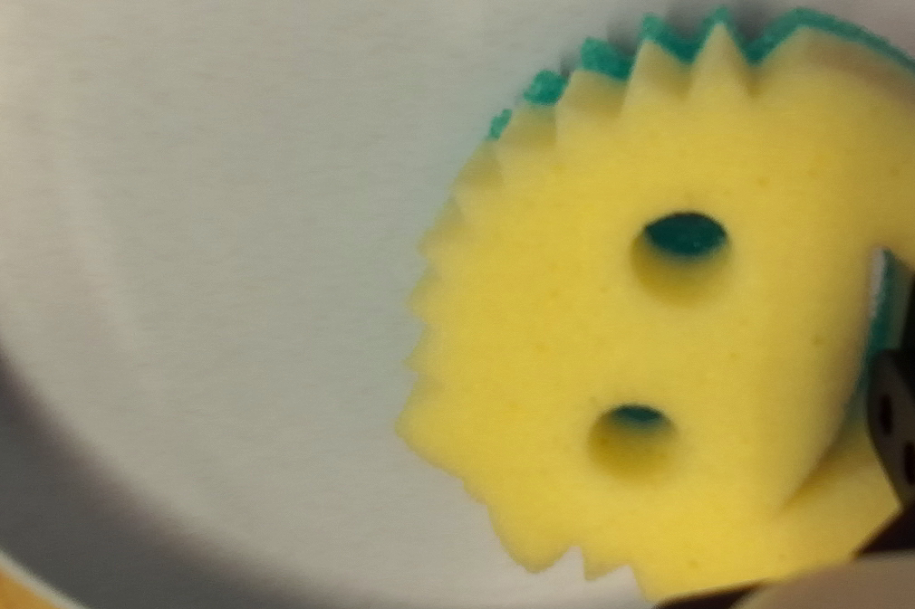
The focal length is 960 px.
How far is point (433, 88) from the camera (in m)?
0.172
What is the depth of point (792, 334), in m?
0.145
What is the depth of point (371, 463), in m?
0.210
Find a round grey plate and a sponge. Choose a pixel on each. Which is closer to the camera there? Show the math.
Round grey plate: pixel (116, 95), depth ≈ 16.1 cm
Sponge: pixel (702, 174), depth ≈ 13.5 cm
Compare the depths: 13.5 < 16.1
Closer: sponge
